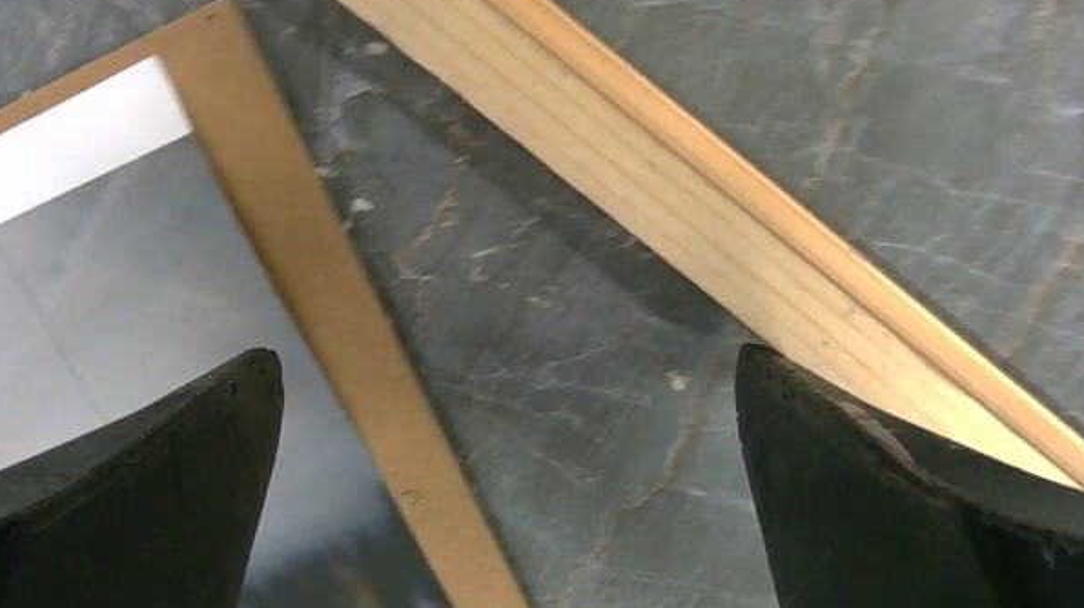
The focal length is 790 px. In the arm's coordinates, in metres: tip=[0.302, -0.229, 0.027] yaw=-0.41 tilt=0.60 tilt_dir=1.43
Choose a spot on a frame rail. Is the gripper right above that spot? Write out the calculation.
Frame rail: at (605, 119)
Going straight down, the gripper lands at: (518, 333)
Gap right in the image ≈ 0.017 m
Gap up in the image ≈ 0.044 m
Image right, in the arm's axes = (cos(yaw), sin(yaw)) = (cos(-0.41), sin(-0.41)) = (0.917, -0.399)
Image up, in the arm's axes = (-sin(yaw), cos(yaw)) = (0.399, 0.917)
Move = gap right · image right + gap up · image up = 0.017 · (0.917, -0.399) + 0.044 · (0.399, 0.917) = (0.033, 0.034) m
Target = tip + move = (0.302, -0.229) + (0.033, 0.034) = (0.335, -0.195) m
Length of the move = √(0.033² + 0.034²) = 0.047 m
Lined up (within 0.02 m)? 0.047 ≥ 0.02, so no
